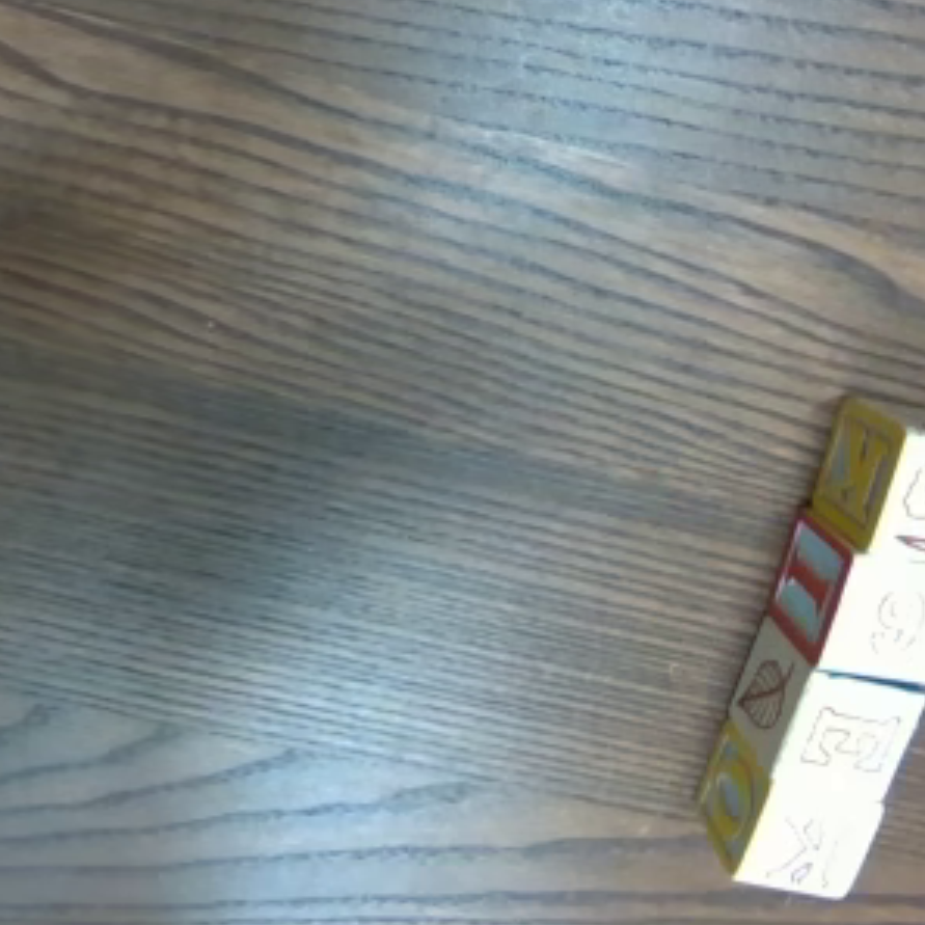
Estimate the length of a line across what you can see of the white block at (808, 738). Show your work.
True size ≈ 2.9 cm
Opposite edges: (787, 783), (839, 677)
Apparent size = √((839 − 787)² + (783 − 677)²) = 118 px
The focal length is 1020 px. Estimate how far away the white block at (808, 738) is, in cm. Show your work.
Depth = focal length × true size / apparent size = 1020 × 2.9 / 118 = 25.1 cm
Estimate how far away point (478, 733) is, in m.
0.27
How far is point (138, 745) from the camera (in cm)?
25.8
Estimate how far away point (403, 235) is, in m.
0.23
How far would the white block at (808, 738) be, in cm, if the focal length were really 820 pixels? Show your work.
Depth = focal length × true size / apparent size = 820 × 2.9 / 118 = 20.2 cm
